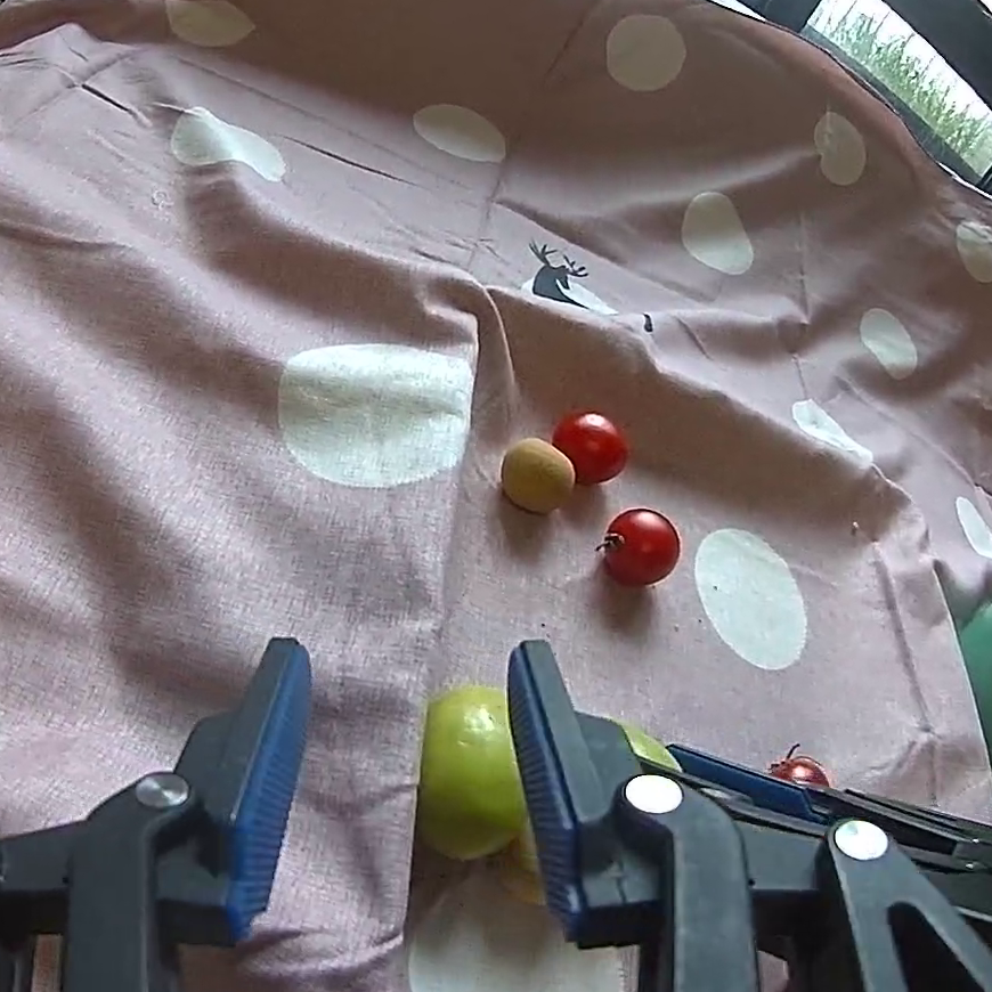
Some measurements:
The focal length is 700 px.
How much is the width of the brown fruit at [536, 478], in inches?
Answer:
About 1.1 in
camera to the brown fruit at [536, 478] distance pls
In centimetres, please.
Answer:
About 24.3 cm
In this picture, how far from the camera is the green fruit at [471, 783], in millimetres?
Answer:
About 149 mm
